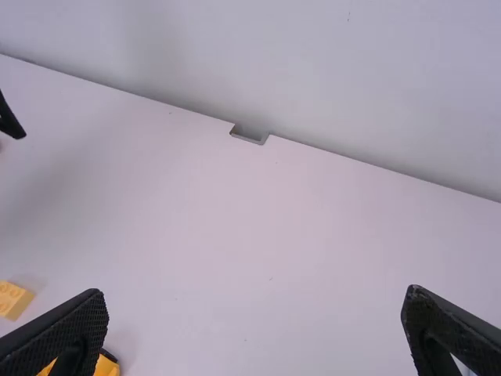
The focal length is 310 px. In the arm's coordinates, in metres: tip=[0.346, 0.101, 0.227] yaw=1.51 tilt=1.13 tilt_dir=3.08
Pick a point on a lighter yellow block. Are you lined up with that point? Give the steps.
Lighter yellow block: at (16, 298)
Where the gripper would land, going straight down: below the image
Gap right in the image ~ -0.267 m
Gap up in the image ~ 0.088 m
Image right, in the arm's axes = (cos(yaw), sin(yaw)) = (cos(1.51), sin(1.51)) = (0.061, 0.998)
Image up, in the arm's axes = (-sin(yaw), cos(yaw)) = (-0.998, 0.061)
Move = gap right * image right + gap up * image up = -0.267 * (0.061, 0.998) + 0.088 * (-0.998, 0.061) = (-0.104, -0.261) m
Target = tip + move = (0.346, 0.101) + (-0.104, -0.261) = (0.242, -0.160) m
Distance to move = sqrt((-0.104)**2 + (-0.261)**2) = 0.281 m
Lined up (within 0.02 m)? 0.281 >= 0.02, so no
